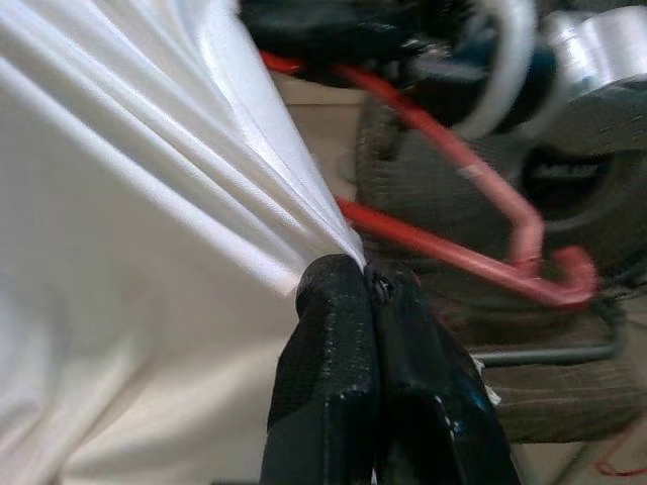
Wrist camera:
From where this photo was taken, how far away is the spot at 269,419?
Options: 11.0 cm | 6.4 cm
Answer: 6.4 cm
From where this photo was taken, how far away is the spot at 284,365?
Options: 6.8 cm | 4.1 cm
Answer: 6.8 cm
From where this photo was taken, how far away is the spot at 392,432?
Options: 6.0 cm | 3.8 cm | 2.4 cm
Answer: 6.0 cm
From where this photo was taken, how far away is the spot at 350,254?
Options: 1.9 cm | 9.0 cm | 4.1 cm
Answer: 9.0 cm
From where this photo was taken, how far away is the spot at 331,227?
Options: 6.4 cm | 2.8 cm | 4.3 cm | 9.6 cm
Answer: 9.6 cm
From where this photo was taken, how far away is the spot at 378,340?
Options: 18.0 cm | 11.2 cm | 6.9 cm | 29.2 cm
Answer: 6.9 cm
